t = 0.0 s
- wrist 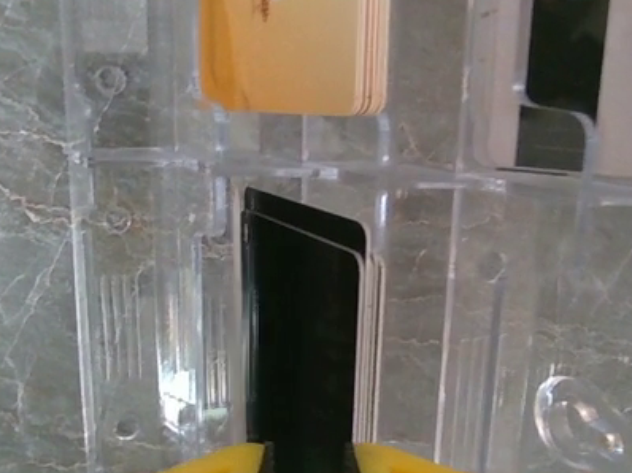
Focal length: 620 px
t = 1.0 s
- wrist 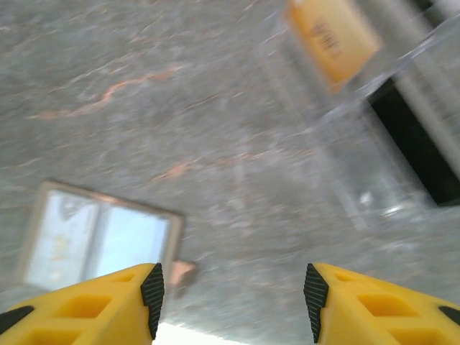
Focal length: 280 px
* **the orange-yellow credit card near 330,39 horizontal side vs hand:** right
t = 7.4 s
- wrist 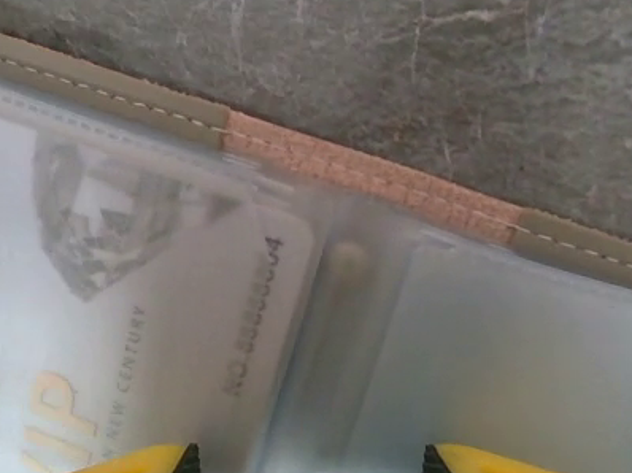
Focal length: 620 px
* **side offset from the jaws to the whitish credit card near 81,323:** left: 38 mm
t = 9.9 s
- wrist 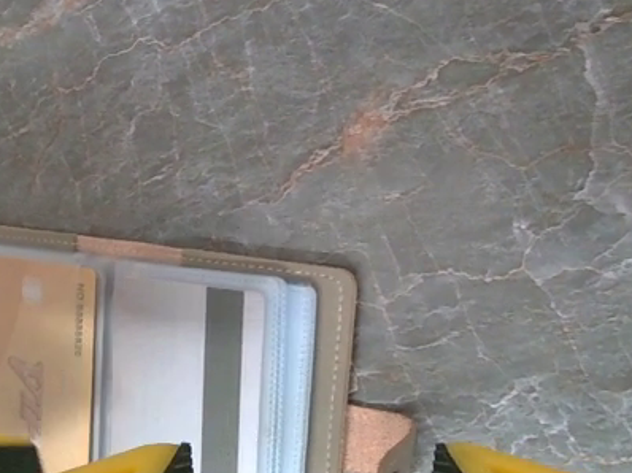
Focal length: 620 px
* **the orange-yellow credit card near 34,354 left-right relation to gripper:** left
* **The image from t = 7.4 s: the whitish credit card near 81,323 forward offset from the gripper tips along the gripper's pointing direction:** 17 mm
